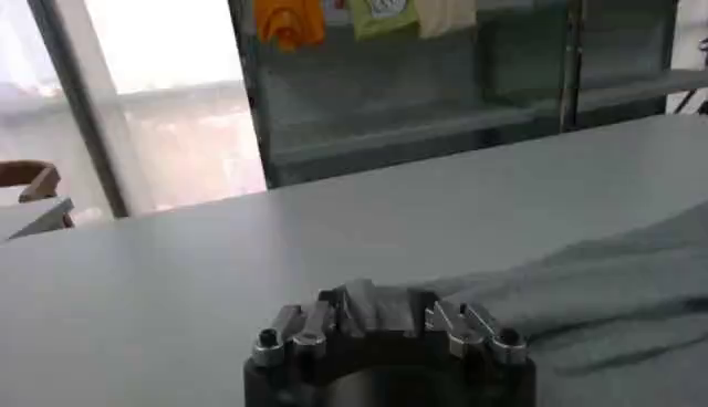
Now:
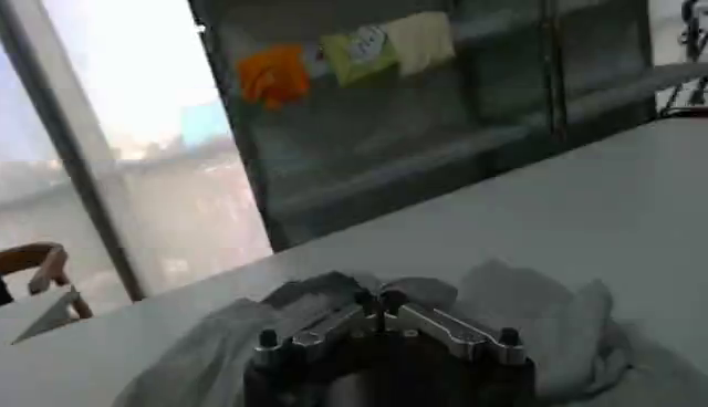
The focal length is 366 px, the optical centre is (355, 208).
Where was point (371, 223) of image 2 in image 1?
[371, 172]
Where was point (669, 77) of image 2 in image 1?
[685, 82]
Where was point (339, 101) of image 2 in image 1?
[351, 58]
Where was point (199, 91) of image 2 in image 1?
[210, 27]
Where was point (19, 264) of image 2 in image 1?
[7, 181]
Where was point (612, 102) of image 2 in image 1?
[622, 98]
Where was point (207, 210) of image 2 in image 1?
[204, 152]
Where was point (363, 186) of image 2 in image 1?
[365, 145]
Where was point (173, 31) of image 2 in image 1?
out of view
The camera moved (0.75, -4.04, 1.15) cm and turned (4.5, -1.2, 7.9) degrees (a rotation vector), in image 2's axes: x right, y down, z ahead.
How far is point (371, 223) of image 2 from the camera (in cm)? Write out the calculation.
Same point in image 1: (371, 172)
Lens distortion: small
Corrected for the turn = (371, 172) rotated by (-4.5, 1.2, -7.9) degrees = (375, 198)
Parallax in y = 198 - 223 = -25 px
Pixels from centre = 198 - 208 = -10 px
Depth = (focal length * move down - pixels from centre * move ahead) / parallax = (366 * (-4.04) - (-10) * 1.15) / (-25) = (-1478.64 - (-11.5)) / (-25) = -1467.14 / (-25) = 58.7 cm
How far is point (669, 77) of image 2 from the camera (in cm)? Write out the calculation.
Same point in image 1: (685, 82)
Lens distortion: small
Corrected for the turn = (685, 82) rotated by (-4.5, 1.2, -7.9) degrees = (671, 68)
Parallax in y = 68 - 77 = -9 px, too small to triangulate
Depth by eye ≈ 141.4 cm
